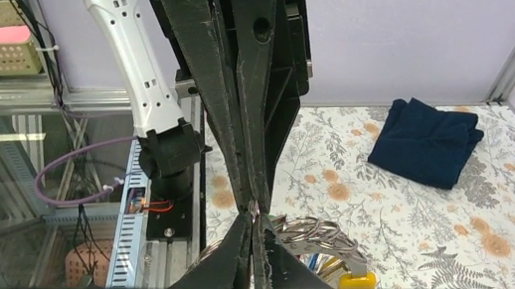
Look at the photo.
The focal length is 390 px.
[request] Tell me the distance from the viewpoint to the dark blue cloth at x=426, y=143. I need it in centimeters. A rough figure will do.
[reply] The depth is 74 centimeters.
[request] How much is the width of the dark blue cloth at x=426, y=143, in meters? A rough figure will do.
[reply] Around 0.17 meters across.
